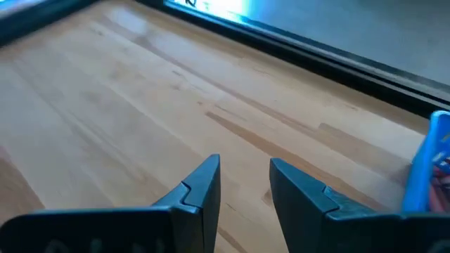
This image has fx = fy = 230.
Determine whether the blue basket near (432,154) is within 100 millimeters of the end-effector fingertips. no
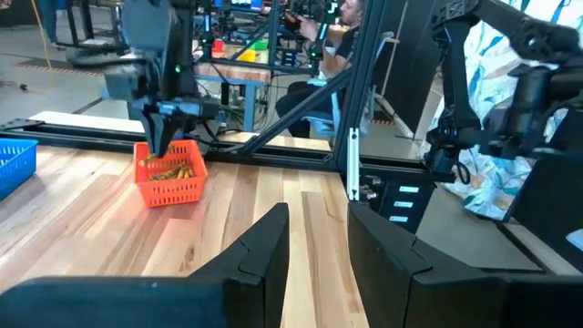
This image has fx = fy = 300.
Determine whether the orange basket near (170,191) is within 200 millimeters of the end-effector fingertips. no
